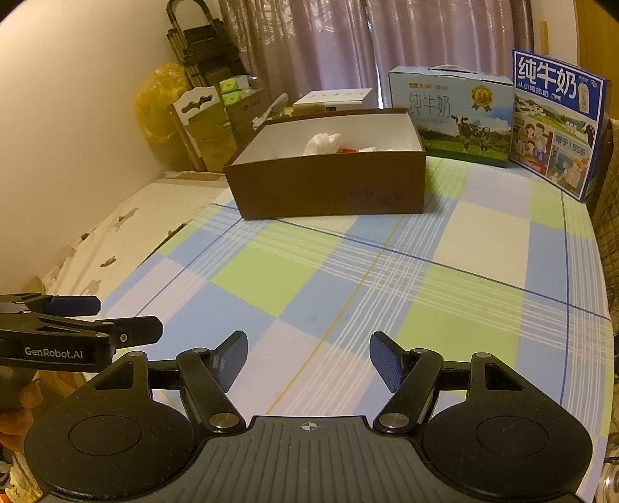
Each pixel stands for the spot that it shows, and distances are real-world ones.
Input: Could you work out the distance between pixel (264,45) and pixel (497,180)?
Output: 180.6 centimetres.
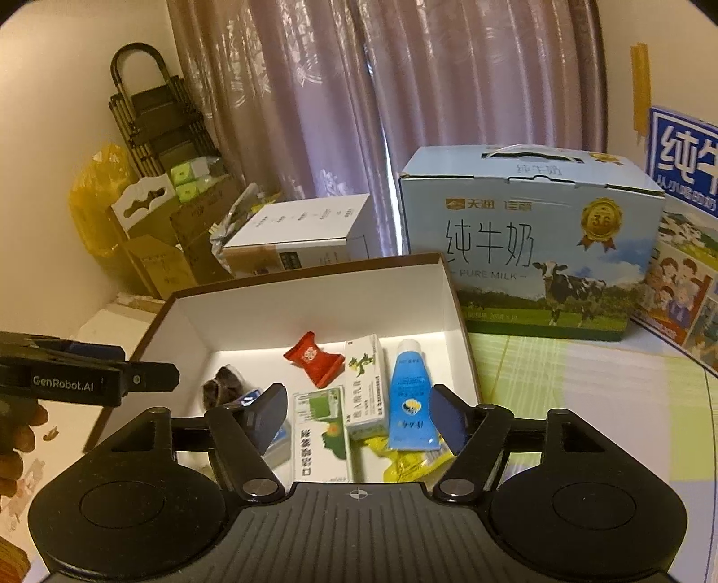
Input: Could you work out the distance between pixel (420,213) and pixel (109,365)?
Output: 29.8 centimetres.
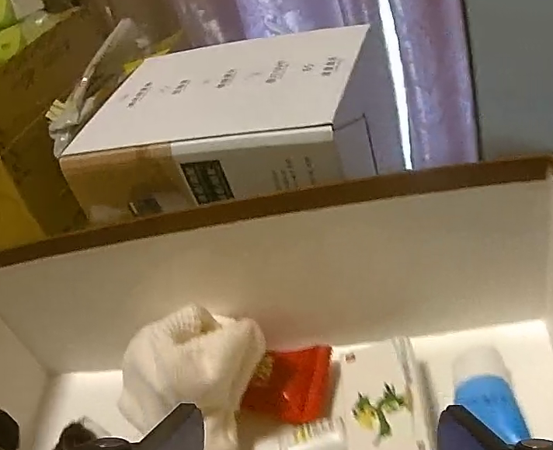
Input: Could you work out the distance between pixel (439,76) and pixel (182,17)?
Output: 71.3 centimetres.
